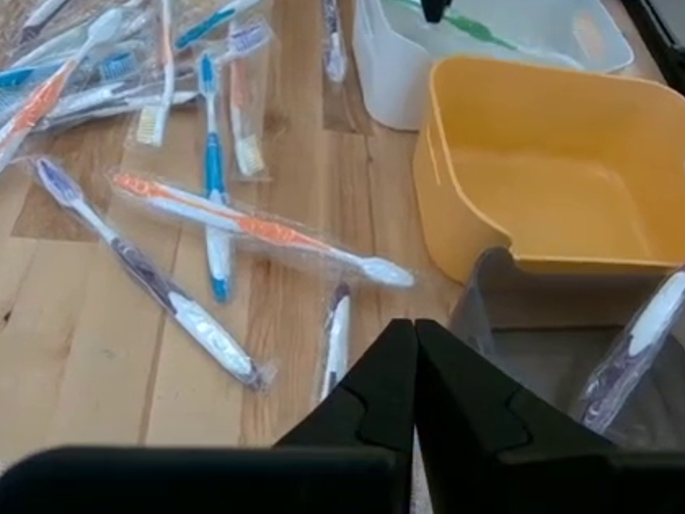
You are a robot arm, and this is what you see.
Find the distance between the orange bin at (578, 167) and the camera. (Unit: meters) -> approximately 0.42 meters
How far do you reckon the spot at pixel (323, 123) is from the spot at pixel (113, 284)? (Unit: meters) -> approximately 0.19 meters
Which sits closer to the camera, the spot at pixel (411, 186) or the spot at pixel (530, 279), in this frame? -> the spot at pixel (530, 279)
